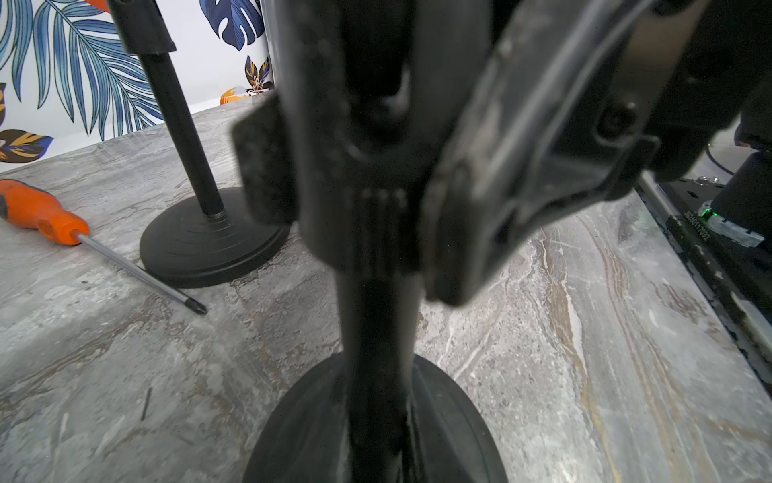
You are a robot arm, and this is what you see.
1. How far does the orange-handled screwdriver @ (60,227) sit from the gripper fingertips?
approx. 286 millimeters
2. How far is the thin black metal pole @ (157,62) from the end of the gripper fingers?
approx. 202 millimeters
